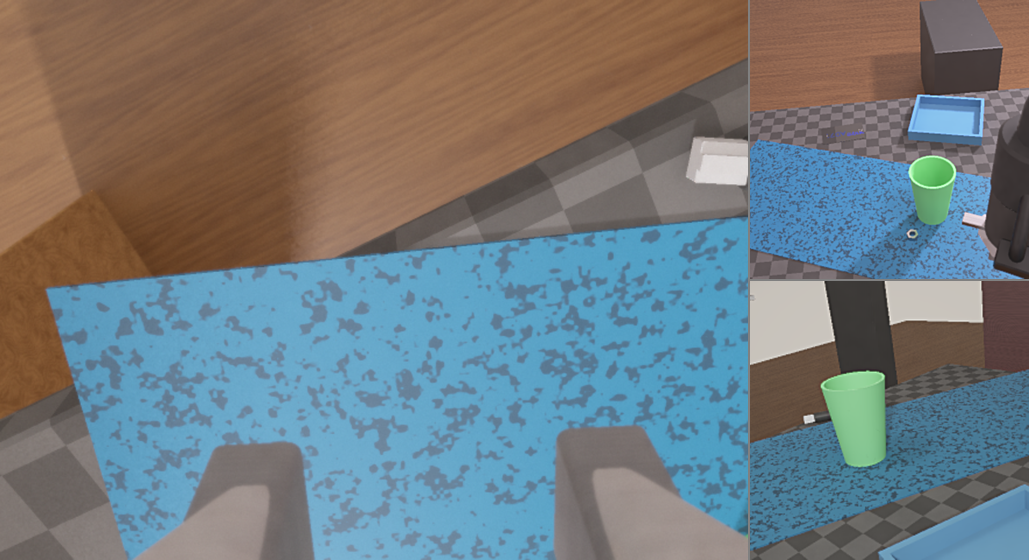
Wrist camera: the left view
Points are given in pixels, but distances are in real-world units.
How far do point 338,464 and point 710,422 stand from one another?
0.411ft

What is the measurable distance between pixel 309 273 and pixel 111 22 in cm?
86.9

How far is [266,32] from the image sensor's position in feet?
3.17

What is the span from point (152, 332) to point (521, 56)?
0.85 m

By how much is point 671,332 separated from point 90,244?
87.2 cm

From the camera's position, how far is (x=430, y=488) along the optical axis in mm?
252

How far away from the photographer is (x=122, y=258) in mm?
1031

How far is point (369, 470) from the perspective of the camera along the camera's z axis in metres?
0.25

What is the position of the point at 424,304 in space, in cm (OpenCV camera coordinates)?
(1.6, 0.8, 22.7)

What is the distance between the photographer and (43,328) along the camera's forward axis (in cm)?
80.4

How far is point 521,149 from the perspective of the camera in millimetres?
1020

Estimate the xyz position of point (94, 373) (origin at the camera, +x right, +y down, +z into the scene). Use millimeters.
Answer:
(-87, 29, 236)

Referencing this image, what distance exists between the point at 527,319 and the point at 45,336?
69.5 centimetres

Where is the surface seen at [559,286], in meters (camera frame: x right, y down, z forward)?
(0.057, 0.002, 0.225)

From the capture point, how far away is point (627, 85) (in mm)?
986

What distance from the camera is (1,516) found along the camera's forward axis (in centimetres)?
25.8

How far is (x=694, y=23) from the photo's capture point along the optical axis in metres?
0.96
